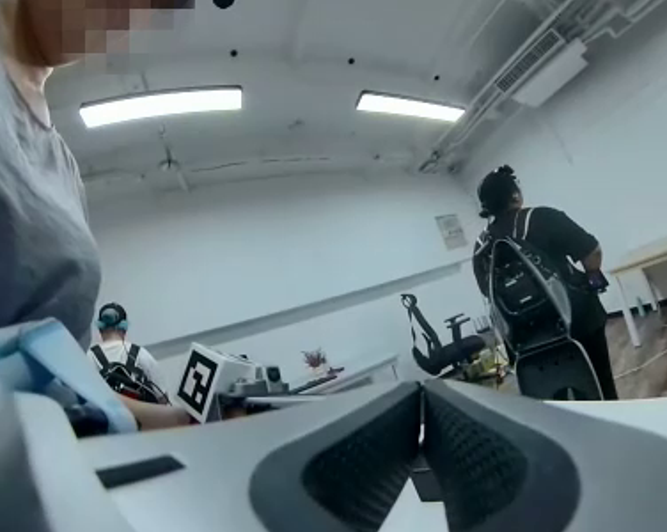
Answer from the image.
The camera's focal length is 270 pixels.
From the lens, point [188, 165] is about 2.73 m away.
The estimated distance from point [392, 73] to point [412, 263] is 2.47 m.
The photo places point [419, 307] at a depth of 3.59 m.
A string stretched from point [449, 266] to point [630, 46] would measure 3.82 m.
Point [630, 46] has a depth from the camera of 1.10 m.
